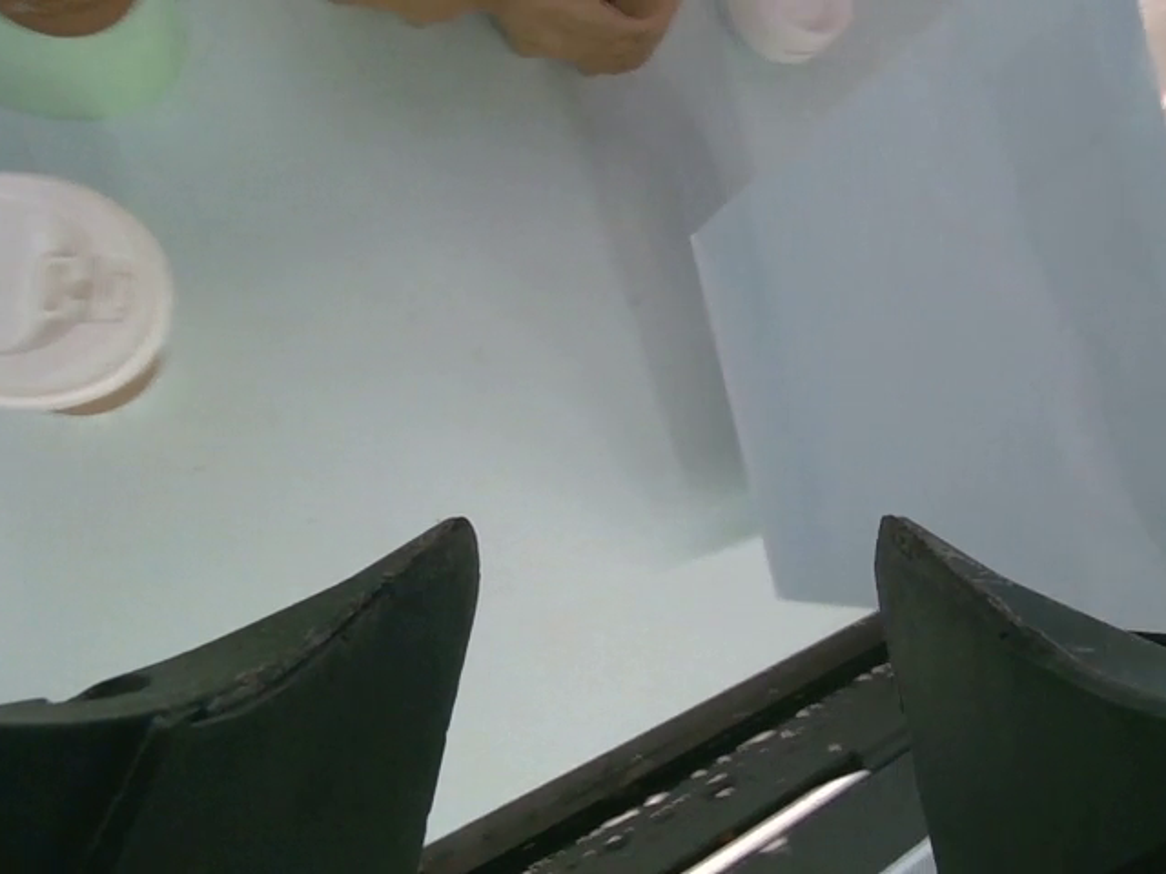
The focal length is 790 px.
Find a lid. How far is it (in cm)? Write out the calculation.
Pixel: (39, 272)
Opposite edges: (40, 177), (40, 408)
Span in pixels = 408 − 177 = 231 px
Real span ≈ 8.4 cm
Distance = focal length × real span / span in pixels = 790 × 8.4 / 231 = 28.7 cm
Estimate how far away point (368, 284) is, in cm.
42.6
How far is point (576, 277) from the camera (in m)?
0.483
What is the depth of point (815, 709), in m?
0.506
